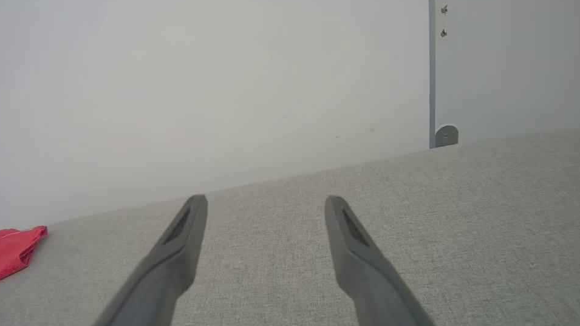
Pixel (78, 175) lies at roughly 0.59m from the camera.
Pixel (300, 78) is at a depth of 0.51m.
The depth of pixel (460, 85) is 0.54m.
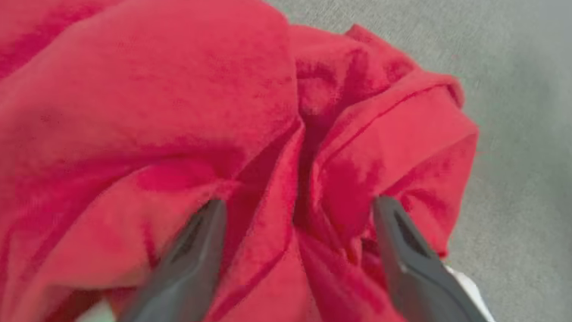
Pixel (478, 41) lies at roughly 0.27m from the camera.
Pixel (567, 161) is at a depth of 0.26m.
The depth of pixel (479, 192) is 0.21m.
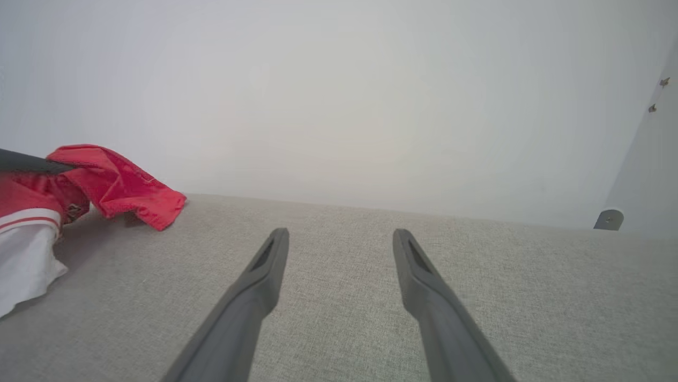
Pixel (378, 68) lies at roughly 0.41m from the camera.
The small grey bracket at (609, 218) is at a depth of 0.42m.
The depth of the garment at (119, 185) is 0.33m.
